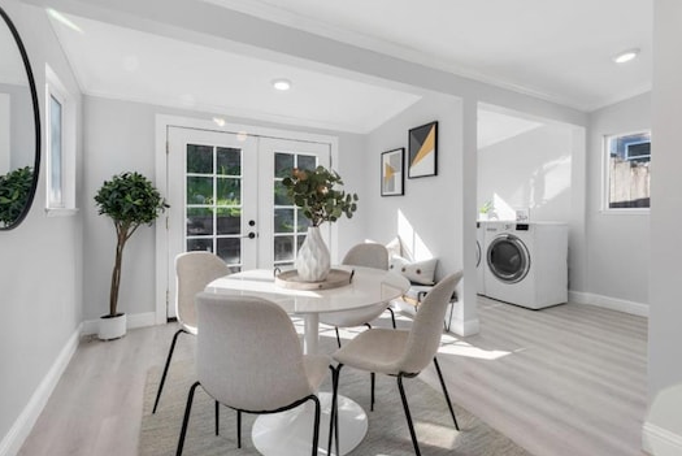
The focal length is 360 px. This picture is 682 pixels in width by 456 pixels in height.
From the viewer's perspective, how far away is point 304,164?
4.22 metres

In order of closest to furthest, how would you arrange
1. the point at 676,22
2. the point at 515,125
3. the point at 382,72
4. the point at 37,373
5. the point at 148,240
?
1. the point at 676,22
2. the point at 37,373
3. the point at 382,72
4. the point at 148,240
5. the point at 515,125

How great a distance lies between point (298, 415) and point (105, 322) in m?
2.13

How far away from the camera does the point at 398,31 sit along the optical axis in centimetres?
246

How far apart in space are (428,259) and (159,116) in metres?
2.93

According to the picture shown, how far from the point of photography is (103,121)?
3272 mm

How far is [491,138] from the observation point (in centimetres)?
515

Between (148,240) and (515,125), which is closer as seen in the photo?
(148,240)

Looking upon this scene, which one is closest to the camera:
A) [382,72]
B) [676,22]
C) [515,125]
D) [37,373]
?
[676,22]

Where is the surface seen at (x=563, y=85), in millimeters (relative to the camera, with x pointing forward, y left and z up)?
(3398, -2222, 1429)

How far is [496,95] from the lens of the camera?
3256mm

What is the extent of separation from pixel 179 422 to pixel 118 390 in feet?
2.10

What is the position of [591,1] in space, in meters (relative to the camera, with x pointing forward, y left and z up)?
(2.17, -1.62, 1.46)

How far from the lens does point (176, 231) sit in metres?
3.58

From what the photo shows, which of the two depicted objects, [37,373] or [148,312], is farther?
[148,312]

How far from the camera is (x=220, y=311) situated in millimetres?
1154

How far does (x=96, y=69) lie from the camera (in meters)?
2.95

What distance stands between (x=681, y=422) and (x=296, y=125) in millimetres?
3851

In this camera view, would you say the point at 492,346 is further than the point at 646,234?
No

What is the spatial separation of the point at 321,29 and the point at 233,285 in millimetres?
1738

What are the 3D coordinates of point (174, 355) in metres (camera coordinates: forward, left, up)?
(2.86, 1.26, -0.97)

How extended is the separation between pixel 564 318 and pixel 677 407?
2.20 m

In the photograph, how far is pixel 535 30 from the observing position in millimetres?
2466
